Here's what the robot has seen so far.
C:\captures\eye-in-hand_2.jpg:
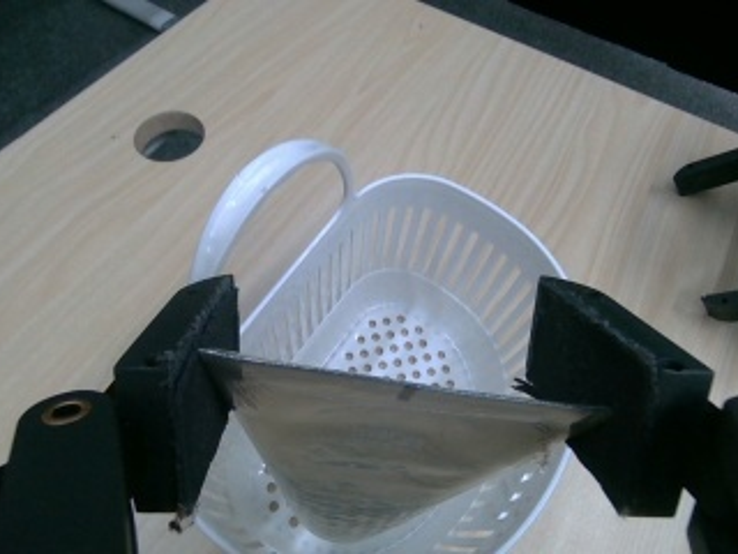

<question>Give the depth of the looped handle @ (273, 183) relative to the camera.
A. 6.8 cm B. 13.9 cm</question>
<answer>B</answer>
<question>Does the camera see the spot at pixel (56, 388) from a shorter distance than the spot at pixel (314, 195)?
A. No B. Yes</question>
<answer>B</answer>
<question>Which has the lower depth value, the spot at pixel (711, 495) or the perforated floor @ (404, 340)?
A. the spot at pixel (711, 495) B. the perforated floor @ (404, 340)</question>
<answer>A</answer>
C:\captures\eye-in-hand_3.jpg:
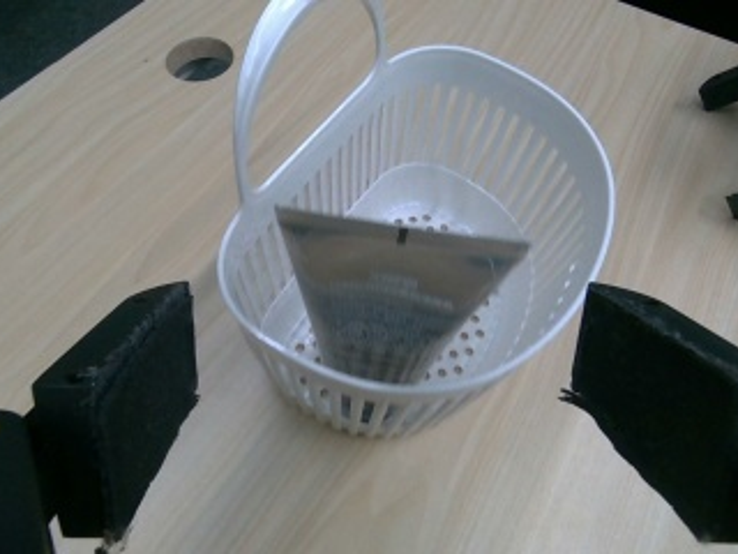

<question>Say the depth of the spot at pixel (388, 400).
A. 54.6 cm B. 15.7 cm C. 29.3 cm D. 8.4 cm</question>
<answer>B</answer>
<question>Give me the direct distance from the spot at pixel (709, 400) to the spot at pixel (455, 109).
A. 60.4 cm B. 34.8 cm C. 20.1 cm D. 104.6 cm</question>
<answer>C</answer>
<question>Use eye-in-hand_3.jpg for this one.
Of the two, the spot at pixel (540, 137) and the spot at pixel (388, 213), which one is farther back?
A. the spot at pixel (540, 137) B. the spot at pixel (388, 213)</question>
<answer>B</answer>
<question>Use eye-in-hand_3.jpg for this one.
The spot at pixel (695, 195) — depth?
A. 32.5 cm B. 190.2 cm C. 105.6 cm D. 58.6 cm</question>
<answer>A</answer>
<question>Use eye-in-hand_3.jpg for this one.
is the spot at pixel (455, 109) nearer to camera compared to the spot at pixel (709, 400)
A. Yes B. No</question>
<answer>B</answer>
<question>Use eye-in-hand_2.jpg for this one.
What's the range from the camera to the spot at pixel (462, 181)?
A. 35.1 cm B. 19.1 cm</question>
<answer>A</answer>
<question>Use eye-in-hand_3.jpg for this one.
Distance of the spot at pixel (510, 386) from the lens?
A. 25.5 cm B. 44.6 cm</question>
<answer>A</answer>
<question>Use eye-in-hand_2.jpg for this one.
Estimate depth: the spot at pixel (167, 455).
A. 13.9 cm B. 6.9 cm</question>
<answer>B</answer>
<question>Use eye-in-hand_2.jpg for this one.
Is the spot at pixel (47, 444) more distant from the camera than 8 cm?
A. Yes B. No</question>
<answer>B</answer>
